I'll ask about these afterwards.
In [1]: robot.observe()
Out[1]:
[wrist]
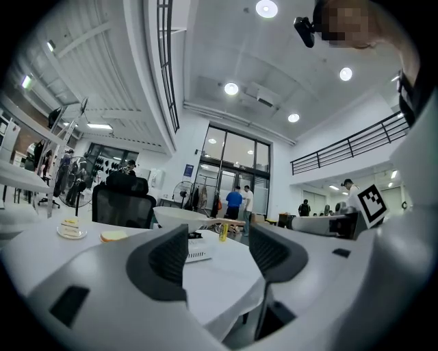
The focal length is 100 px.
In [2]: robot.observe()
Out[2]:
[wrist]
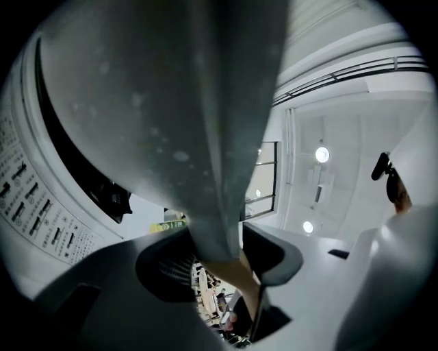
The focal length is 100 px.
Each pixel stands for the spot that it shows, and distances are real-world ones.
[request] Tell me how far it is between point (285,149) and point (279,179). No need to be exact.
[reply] Estimated: 135 cm.
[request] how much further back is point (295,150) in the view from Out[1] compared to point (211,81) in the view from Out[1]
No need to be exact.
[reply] Estimated 140 cm.
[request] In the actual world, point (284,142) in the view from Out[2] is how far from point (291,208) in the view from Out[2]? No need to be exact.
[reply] About 300 cm apart.
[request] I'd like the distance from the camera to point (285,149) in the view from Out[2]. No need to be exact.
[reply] I'd say 381 cm.
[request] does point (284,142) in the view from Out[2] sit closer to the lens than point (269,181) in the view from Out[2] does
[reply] Yes.
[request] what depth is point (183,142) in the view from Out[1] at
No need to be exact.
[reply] It's roughly 386 cm from the lens.
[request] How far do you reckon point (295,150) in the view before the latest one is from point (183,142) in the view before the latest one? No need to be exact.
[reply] Estimated: 567 cm.
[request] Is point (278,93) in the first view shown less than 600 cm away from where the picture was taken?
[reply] Yes.
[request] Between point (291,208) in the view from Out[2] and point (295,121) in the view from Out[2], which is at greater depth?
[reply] That's point (291,208) in the view from Out[2].
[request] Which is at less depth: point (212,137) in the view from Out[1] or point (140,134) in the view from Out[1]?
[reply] Point (140,134) in the view from Out[1] is in front.
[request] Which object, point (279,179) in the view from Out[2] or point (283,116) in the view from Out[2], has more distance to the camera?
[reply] Point (279,179) in the view from Out[2] is the more distant one.
